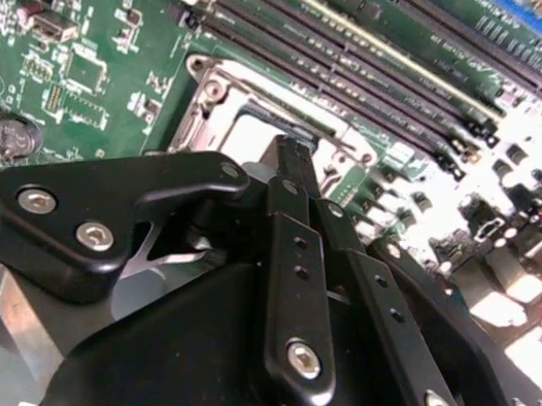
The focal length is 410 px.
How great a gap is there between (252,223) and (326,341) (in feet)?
0.153

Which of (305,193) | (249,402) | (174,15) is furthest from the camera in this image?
(174,15)

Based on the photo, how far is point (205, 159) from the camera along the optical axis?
116 millimetres

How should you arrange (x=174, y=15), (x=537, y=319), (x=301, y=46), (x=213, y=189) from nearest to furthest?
(x=213, y=189) < (x=174, y=15) < (x=301, y=46) < (x=537, y=319)

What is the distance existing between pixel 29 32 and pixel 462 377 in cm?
20.9

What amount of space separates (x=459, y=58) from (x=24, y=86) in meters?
0.204

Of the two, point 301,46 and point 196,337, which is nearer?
point 196,337

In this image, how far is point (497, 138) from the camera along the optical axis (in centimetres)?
18.1

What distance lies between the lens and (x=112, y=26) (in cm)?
17.4

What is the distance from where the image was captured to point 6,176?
7.3cm

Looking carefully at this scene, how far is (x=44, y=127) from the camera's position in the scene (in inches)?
7.94

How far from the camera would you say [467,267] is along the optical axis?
240mm

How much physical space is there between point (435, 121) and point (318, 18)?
0.073 meters

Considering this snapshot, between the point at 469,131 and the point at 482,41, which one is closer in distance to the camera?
the point at 482,41

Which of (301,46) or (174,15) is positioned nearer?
(174,15)

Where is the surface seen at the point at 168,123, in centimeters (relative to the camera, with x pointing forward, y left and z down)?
(19.9, 5.1, -4.0)

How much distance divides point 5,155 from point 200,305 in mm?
186

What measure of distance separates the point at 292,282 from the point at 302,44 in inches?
4.96

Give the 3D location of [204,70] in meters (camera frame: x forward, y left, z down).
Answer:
(0.183, 0.030, -0.061)

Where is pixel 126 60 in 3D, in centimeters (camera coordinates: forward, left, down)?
(18.3, 6.7, -6.6)

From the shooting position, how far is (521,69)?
173 mm

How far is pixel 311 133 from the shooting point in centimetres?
19.6

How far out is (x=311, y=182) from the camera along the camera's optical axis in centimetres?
14.3
